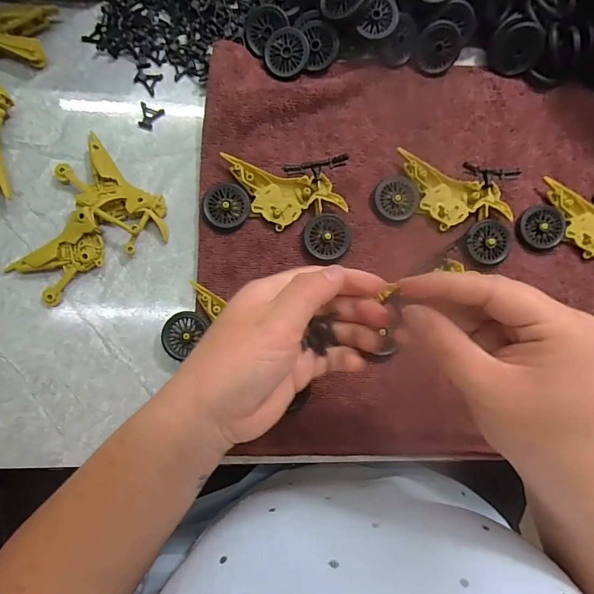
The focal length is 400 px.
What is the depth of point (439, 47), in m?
0.343
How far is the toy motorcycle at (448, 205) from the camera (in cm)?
33.3
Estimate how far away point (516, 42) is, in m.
0.341
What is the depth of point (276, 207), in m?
0.311
